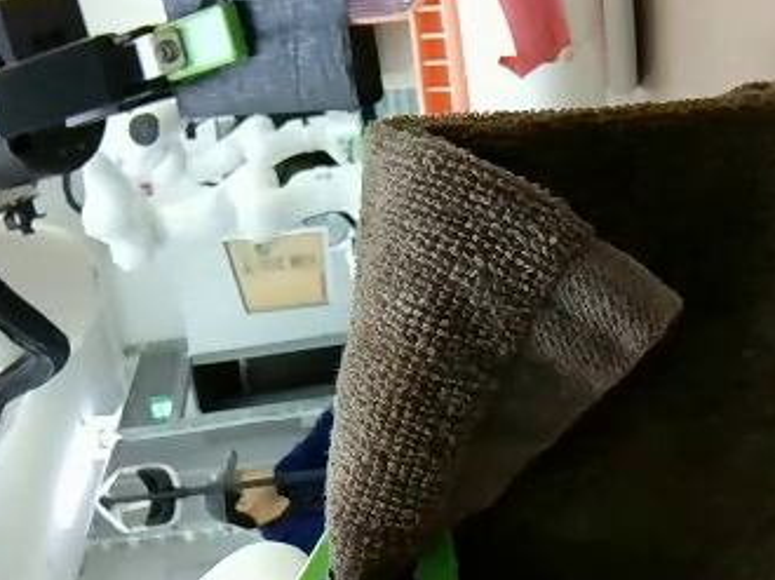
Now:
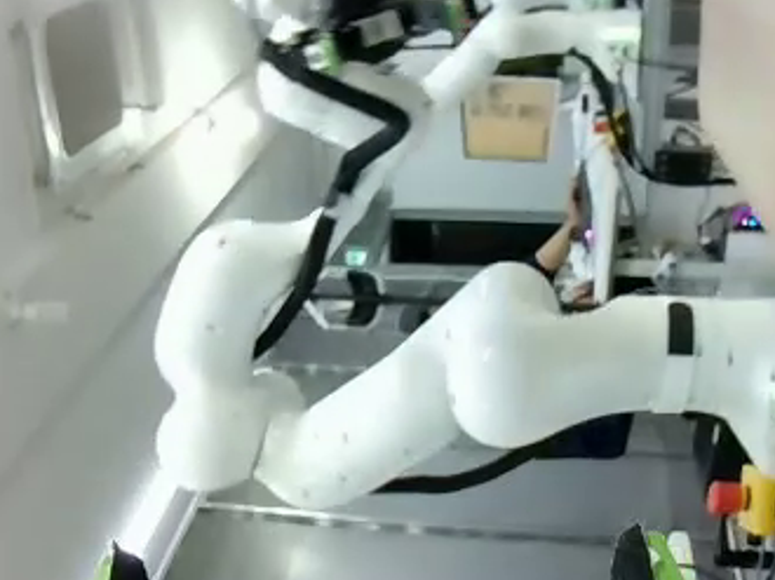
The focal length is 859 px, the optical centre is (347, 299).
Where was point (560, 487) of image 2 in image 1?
out of view
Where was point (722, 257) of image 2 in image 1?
hidden
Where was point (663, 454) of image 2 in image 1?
hidden
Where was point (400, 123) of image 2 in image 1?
moved
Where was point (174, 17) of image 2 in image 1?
out of view
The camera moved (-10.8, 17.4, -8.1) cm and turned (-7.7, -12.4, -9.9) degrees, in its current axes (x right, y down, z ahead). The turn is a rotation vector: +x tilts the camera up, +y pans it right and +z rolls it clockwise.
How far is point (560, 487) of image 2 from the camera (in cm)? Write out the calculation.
In image 1: out of view, so can't triangulate
Depth by eye ≈ 365.6 cm
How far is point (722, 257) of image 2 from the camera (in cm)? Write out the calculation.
In image 1: hidden, so can't triangulate
Depth by eye ≈ 229.8 cm
